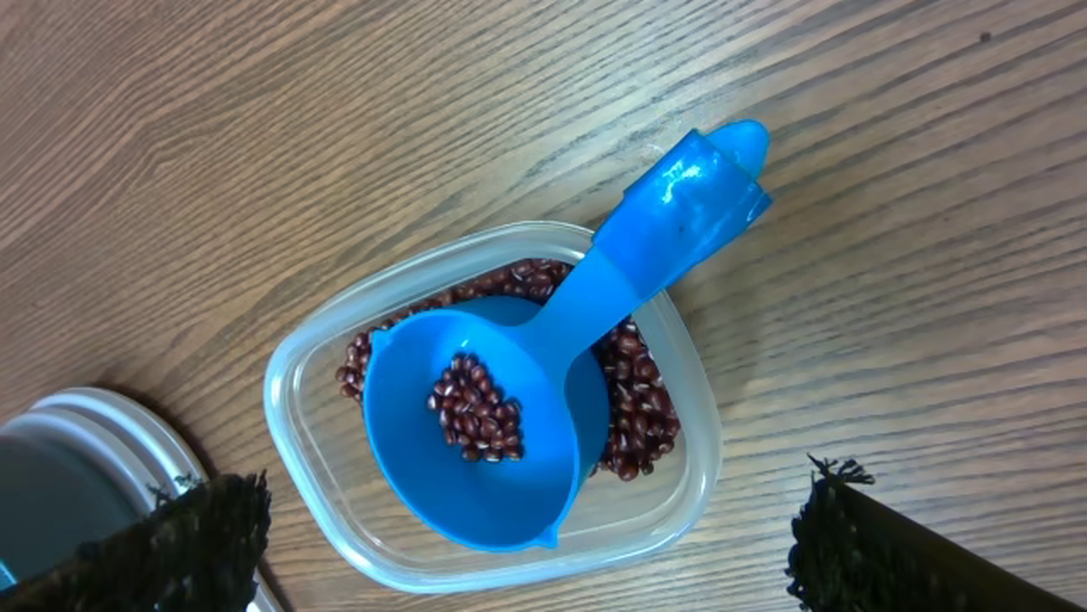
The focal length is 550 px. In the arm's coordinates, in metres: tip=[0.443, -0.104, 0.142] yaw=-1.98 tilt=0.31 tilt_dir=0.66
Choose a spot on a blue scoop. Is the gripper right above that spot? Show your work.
Blue scoop: at (493, 504)
Where the gripper would land: (622, 323)
Offset right in the picture ≈ -0.045 m
Offset up in the picture ≈ -0.073 m
Picture right, in the arm's axes = (cos(yaw), sin(yaw)) = (cos(-1.98), sin(-1.98)) = (-0.398, -0.917)
Picture up, in the arm's axes = (-sin(yaw), cos(yaw)) = (0.917, -0.398)
Move = offset right × picture right + offset up × picture up = -0.045 × (-0.398, -0.917) + (-0.073) × (0.917, -0.398) = (-0.049, 0.070) m
Goal = tip + move = (0.443, -0.104) + (-0.049, 0.070) = (0.394, -0.034) m
Distance to move = √((-0.049)² + 0.070²) = 0.085 m
Lined up (within 0.02 m)? 0.085 ≥ 0.02, so no
